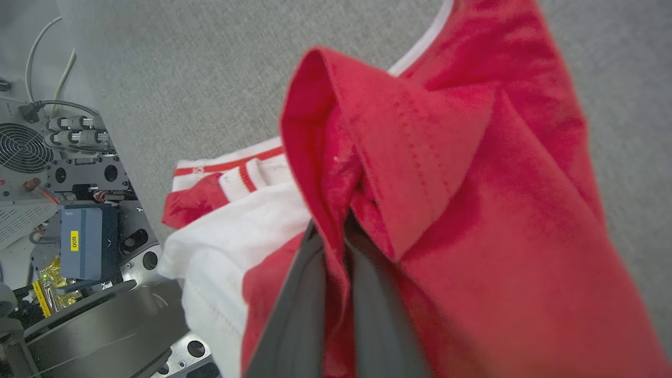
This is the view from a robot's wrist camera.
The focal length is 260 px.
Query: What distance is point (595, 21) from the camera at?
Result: 9.1 cm.
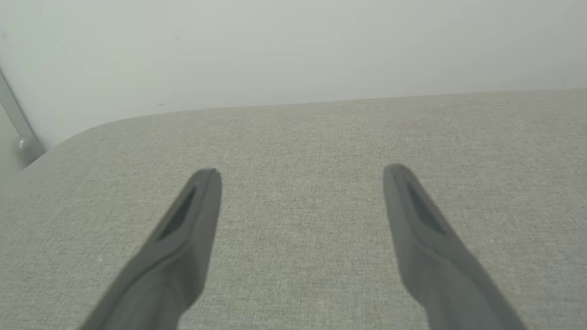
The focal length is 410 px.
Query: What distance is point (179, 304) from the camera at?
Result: 8.3 cm.
